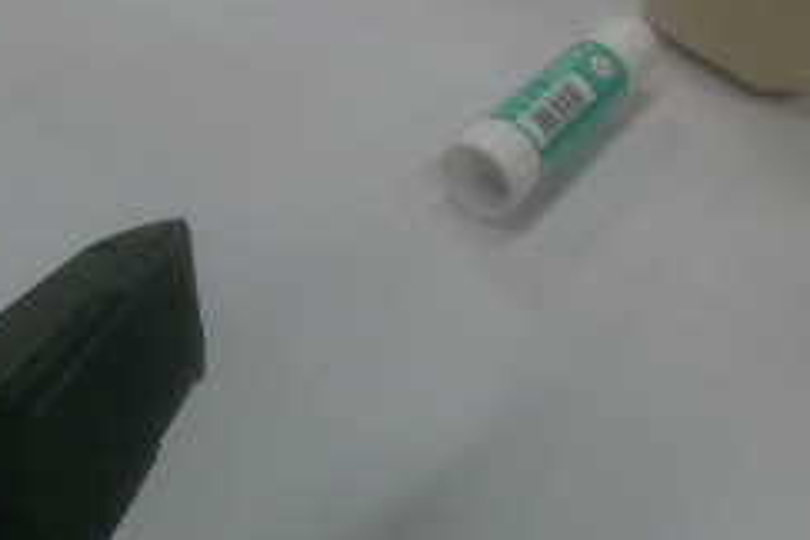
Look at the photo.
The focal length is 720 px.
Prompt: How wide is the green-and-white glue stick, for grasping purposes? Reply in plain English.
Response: To grasp the green-and-white glue stick, the gripper must open about 2.2 cm.

